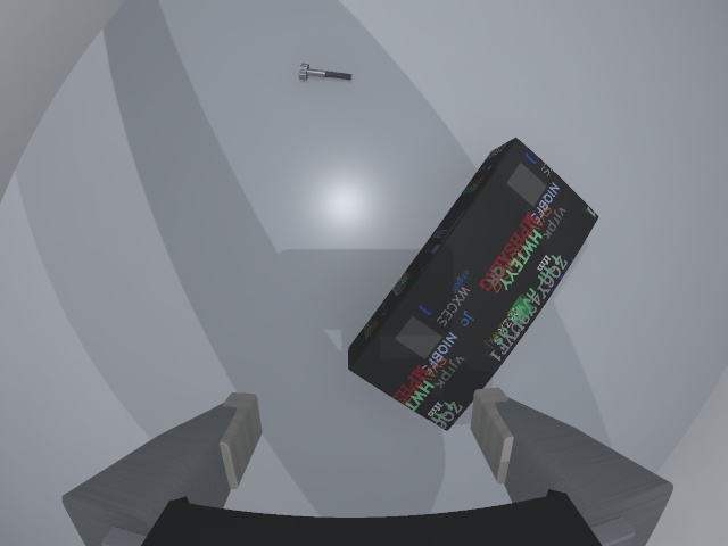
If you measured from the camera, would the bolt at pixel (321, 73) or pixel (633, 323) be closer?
the bolt at pixel (321, 73)
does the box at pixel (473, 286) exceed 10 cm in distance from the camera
yes
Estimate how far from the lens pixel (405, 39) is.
18.7 cm
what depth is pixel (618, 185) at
20.1 cm
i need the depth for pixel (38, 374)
19.9 cm
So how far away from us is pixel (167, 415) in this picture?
20.5 cm
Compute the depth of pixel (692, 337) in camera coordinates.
21.6 cm
